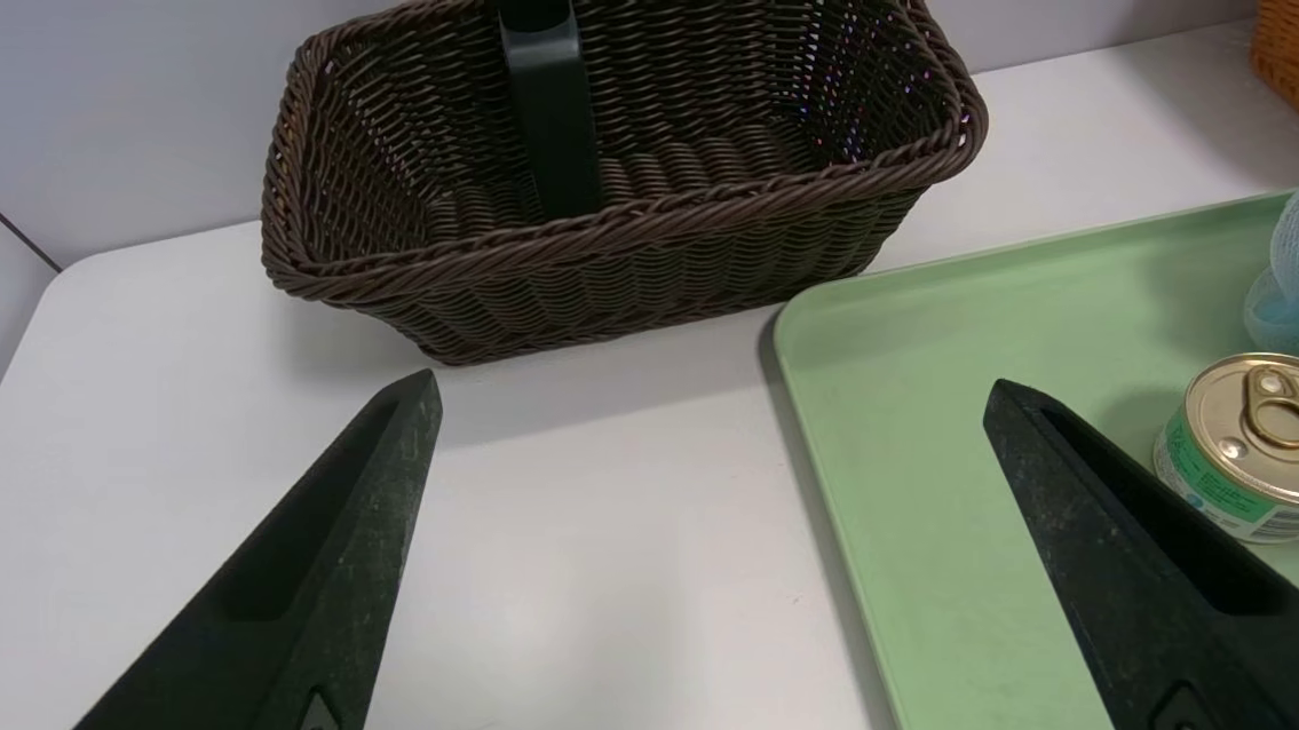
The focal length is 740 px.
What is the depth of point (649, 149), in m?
0.45
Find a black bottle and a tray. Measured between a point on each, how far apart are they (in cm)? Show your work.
Black bottle: at (547, 114), depth ≈ 34.7 cm
Tray: at (1011, 343), depth ≈ 34.3 cm
Difference across the image ≈ 24.3 cm
Depth difference = 34.7 − 34.3 = 0.4 cm
Straight-line distance = √(difference across the image² + depth difference²) = √(24.3² + 0.4²) = 24.3 cm
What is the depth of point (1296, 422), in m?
0.27
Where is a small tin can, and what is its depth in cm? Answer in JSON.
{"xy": [1276, 443], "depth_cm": 26.0}
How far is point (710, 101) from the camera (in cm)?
43.3
